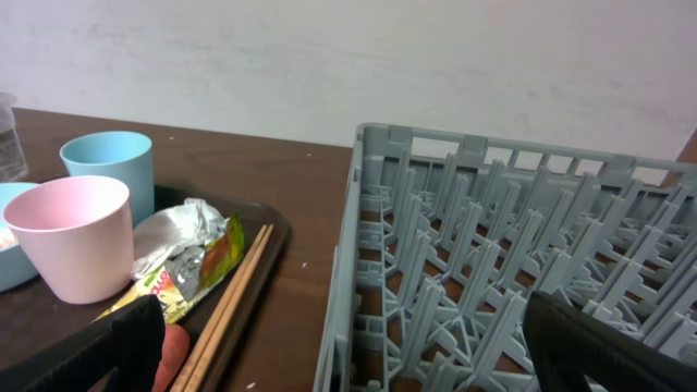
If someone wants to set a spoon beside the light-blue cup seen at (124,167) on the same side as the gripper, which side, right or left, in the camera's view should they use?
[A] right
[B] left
A
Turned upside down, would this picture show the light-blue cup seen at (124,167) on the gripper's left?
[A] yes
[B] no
B
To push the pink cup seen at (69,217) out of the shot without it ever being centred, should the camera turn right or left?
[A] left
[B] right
B
